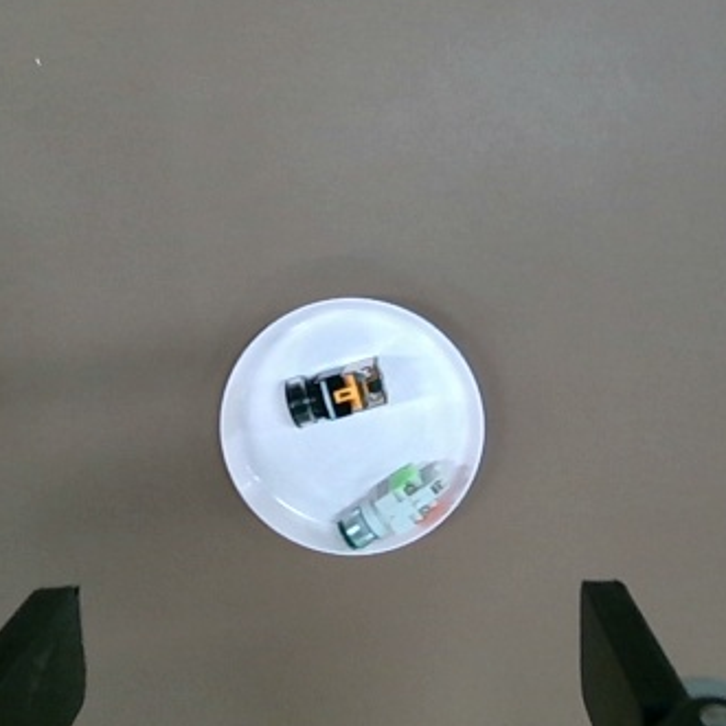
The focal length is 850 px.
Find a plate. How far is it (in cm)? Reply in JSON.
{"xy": [301, 474], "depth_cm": 61.4}
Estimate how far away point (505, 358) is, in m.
0.605
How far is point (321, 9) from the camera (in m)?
0.579
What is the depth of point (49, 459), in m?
0.615
